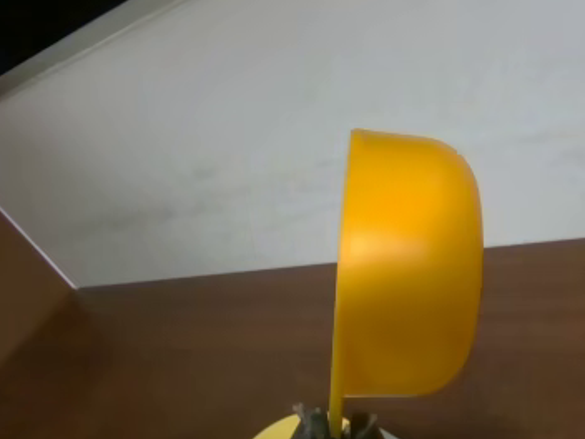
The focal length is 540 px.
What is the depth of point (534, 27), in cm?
44.8
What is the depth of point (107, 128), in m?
0.738
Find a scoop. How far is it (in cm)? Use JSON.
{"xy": [411, 235], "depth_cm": 9.4}
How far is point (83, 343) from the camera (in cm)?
87.0
